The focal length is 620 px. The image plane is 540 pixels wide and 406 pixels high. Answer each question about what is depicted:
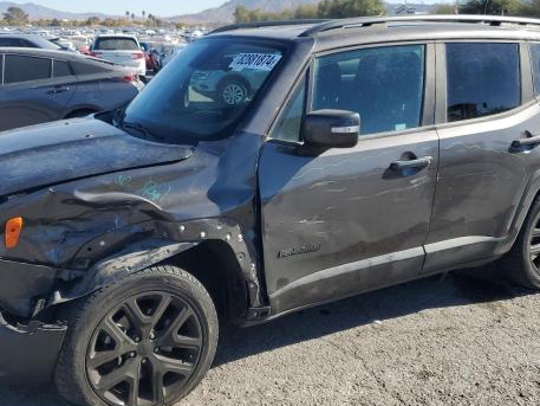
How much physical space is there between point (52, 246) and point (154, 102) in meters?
1.44

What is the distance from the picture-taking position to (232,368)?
11.8 feet

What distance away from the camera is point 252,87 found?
348 cm

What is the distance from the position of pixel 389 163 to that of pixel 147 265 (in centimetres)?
153

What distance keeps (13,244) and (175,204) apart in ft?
2.52

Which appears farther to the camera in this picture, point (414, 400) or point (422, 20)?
point (422, 20)

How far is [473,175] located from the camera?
13.0 feet

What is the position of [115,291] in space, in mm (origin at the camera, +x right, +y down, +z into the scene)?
(-720, 412, 2869)

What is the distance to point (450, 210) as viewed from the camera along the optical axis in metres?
3.94

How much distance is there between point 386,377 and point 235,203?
4.44 feet

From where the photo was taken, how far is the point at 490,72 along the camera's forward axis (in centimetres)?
417

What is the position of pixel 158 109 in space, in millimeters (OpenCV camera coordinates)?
(-698, -587, 3870)

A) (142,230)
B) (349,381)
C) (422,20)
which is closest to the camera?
(142,230)

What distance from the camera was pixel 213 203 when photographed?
10.3 ft

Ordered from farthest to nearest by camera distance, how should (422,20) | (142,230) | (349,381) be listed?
(422,20) → (349,381) → (142,230)

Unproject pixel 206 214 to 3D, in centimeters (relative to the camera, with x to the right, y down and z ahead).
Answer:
(-32, 6, 310)

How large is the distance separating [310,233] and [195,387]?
1027 millimetres

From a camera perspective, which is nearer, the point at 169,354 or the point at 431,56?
the point at 169,354

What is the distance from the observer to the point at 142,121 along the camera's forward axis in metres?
3.82

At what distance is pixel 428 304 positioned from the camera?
454cm

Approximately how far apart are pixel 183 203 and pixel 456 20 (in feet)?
7.96

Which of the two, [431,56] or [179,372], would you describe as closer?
[179,372]

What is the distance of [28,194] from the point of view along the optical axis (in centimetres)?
284
